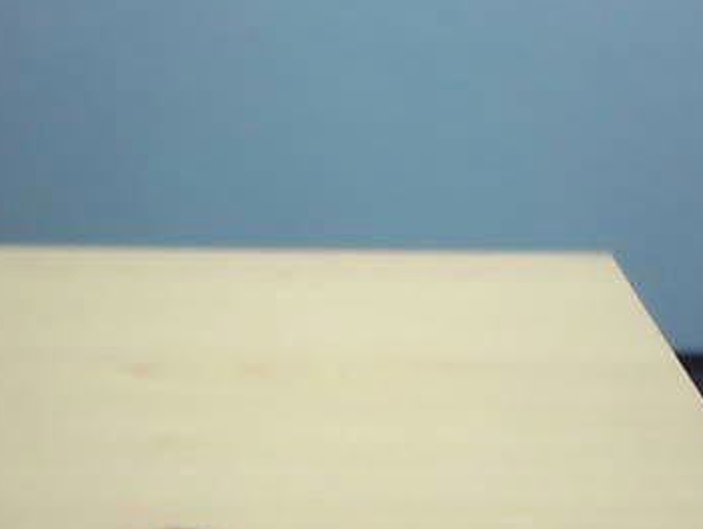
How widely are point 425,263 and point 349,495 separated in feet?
0.982

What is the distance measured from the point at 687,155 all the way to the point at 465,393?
1481mm

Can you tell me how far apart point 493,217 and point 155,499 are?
1.502 meters

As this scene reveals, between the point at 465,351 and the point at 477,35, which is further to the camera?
the point at 477,35

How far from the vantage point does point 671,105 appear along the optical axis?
1.817m

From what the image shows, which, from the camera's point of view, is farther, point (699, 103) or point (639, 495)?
point (699, 103)

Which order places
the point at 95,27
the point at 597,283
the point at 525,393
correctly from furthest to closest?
1. the point at 95,27
2. the point at 597,283
3. the point at 525,393

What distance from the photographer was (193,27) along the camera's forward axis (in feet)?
5.497

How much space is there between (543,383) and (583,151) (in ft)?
4.469

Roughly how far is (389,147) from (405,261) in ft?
3.613

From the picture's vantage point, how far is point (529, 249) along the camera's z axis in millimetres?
1920

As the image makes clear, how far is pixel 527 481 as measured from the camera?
46.7cm

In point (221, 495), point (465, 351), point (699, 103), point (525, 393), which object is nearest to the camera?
point (221, 495)

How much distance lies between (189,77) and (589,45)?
749 mm

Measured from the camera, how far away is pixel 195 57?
169.8 centimetres

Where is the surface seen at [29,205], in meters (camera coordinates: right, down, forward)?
(-0.624, -0.113, 1.785)

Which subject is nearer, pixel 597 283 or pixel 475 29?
pixel 597 283

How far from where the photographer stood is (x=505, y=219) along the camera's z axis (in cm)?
188.7

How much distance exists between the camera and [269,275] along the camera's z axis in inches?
27.41

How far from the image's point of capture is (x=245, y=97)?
173.6cm

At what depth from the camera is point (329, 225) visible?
1856mm

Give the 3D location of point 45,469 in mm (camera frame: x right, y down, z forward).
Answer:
(-160, 107, 469)

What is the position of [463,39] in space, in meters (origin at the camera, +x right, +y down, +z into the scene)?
(0.207, -0.414, 1.731)
